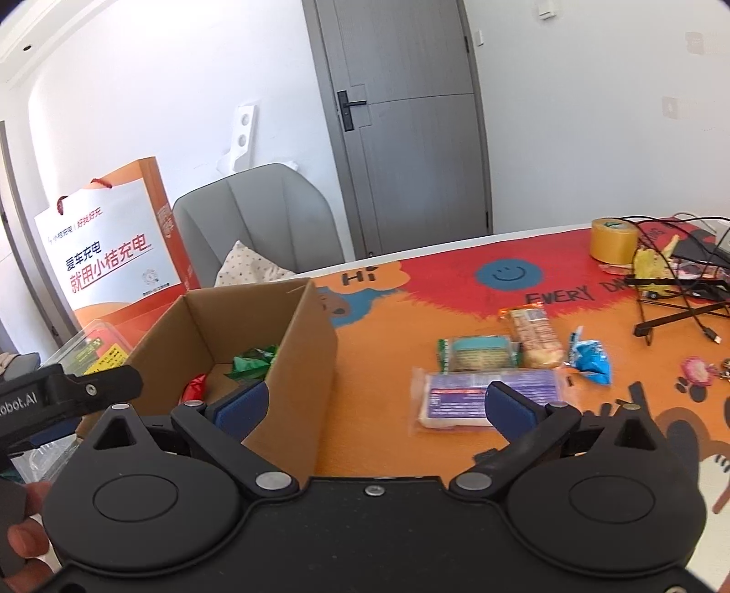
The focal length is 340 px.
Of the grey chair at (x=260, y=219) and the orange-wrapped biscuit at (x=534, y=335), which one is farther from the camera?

The grey chair is further away.

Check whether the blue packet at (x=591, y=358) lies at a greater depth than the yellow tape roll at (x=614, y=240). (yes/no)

no

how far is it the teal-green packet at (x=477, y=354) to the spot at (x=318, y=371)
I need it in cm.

13.9 centimetres

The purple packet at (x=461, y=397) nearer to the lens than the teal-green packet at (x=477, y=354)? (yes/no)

yes

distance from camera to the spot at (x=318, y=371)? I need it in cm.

Somewhere near 27.2 centimetres.

